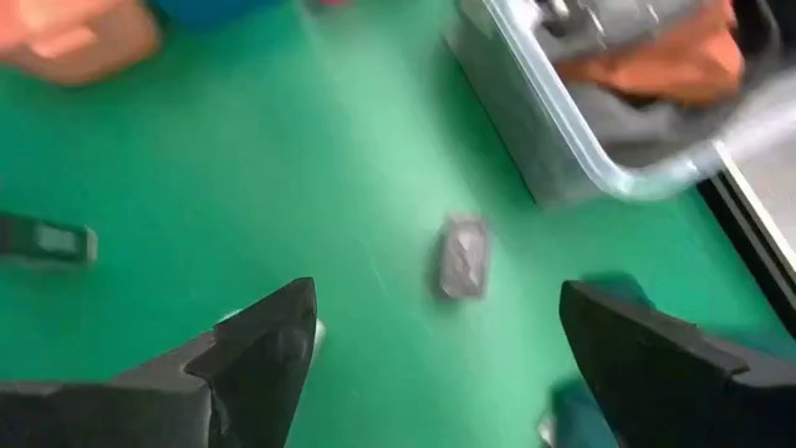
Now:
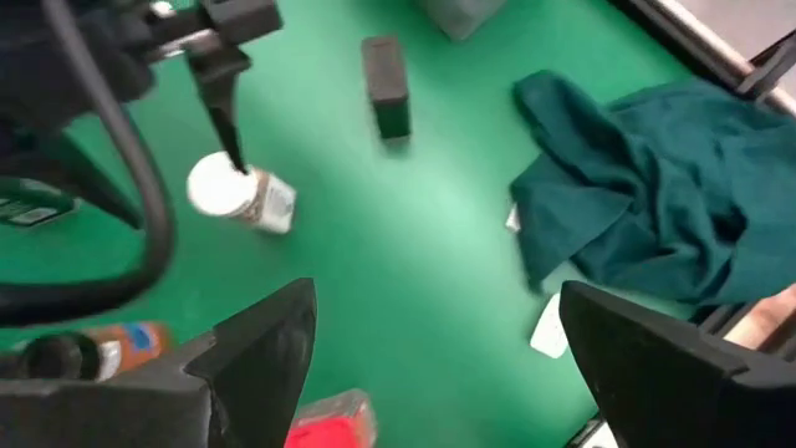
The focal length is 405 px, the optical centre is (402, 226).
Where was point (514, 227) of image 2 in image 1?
[545, 436]
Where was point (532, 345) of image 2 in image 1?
out of view
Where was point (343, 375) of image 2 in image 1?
out of view
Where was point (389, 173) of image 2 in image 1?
[430, 331]
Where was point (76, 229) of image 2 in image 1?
[82, 282]
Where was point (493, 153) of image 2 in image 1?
[545, 345]
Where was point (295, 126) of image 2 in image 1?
[346, 245]
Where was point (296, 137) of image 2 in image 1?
[343, 258]
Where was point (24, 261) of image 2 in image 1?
[17, 300]
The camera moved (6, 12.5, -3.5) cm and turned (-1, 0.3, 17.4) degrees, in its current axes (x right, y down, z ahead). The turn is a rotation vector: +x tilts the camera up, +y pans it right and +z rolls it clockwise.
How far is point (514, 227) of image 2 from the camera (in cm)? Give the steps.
Same point in image 1: (545, 436)
Lens distortion: small
Without the rotation = (545, 436) rotated by (1, -0.3, -17.4) degrees = (596, 375)
Parallax in y = 375 − 227 = 148 px
Pixels from centre = 375 − 226 = 149 px
Depth = (focal length × move down − pixels from centre × move ahead) ÷ parallax = (405 × 12.5 − 149 × (-3.5)) ÷ 148 = (5062.5 − (-521.5)) ÷ 148 = 5584 ÷ 148 = 37.7 cm
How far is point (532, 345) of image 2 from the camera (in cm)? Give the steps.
Same point in image 1: out of view, so can't triangulate
Depth ≈ 35.0 cm
